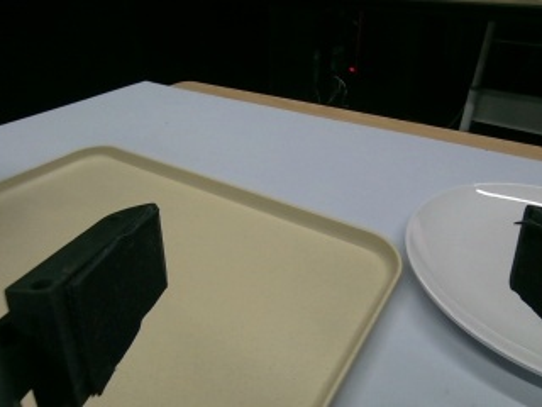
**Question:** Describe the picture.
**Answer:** Two dark gripper fingers are seen above a pale table with a beige tray and a white plate, against a dark background.

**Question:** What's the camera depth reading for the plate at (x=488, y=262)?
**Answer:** 10.1 in

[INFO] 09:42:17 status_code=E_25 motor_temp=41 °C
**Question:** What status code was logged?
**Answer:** E_25

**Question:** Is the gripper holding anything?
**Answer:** No, nothing

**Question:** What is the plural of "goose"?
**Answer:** Geese

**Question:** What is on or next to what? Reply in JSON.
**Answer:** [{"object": "tray", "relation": "on", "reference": "table"}, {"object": "plate", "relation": "on", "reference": "table"}, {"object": "plate", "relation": "next to", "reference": "tray"}]

